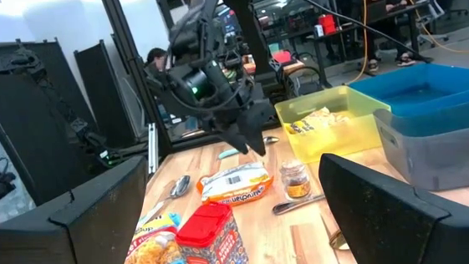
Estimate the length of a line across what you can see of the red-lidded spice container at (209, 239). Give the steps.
True size ≈ 6.9 cm
Edges: (182, 253), (238, 234)
Size in pixels = √((238 - 182)² + (253 - 234)²) = 59 px
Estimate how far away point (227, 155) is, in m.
0.67
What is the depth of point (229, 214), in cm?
30.9
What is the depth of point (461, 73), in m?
0.54
